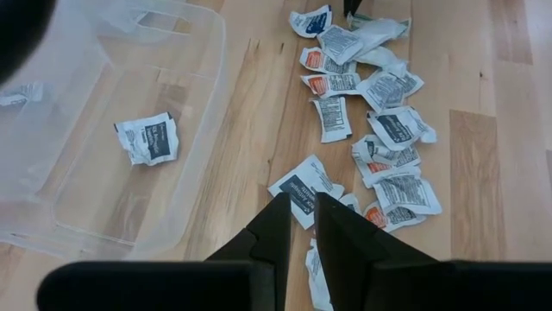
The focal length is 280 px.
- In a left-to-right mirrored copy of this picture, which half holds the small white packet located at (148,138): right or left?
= right
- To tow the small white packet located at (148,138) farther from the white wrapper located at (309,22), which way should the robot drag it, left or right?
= left
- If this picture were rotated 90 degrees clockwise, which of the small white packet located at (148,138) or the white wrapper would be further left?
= the small white packet
